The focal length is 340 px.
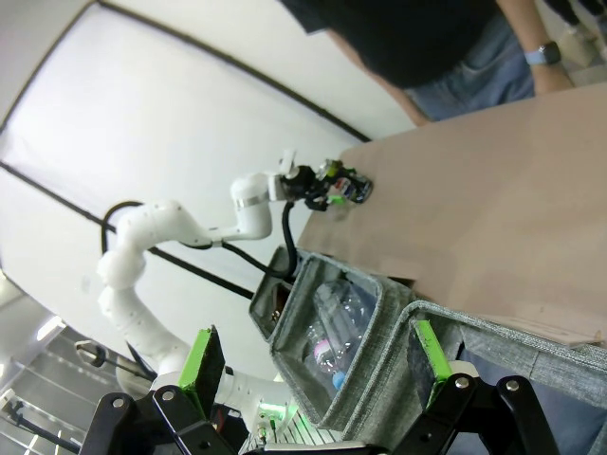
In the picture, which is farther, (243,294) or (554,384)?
(243,294)

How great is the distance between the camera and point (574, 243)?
286 millimetres

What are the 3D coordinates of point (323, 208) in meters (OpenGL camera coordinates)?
(0.052, 0.069, -0.900)

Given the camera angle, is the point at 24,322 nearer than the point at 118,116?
No

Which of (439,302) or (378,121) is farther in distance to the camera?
(378,121)

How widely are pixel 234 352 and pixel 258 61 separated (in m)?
1.508

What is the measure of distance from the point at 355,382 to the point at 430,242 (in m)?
0.256

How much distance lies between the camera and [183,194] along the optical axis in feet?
5.162

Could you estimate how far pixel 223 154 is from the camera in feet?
5.407

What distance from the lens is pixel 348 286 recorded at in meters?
0.674

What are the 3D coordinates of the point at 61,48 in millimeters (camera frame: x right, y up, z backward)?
(-1225, 936, -1242)

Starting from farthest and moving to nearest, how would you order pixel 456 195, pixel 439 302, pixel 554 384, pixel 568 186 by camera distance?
pixel 456 195, pixel 439 302, pixel 568 186, pixel 554 384

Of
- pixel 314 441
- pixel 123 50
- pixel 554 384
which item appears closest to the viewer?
pixel 554 384

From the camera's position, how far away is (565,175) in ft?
1.064

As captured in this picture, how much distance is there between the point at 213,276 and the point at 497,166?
1.179 meters

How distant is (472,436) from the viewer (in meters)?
0.287

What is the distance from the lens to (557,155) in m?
0.346

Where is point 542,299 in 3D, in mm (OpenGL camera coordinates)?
(252, -68, -299)

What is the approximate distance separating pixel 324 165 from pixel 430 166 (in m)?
0.285

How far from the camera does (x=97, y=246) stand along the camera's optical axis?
55.85 inches

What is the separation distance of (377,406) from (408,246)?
11.61 inches

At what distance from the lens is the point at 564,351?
187mm

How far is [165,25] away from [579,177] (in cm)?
198.1
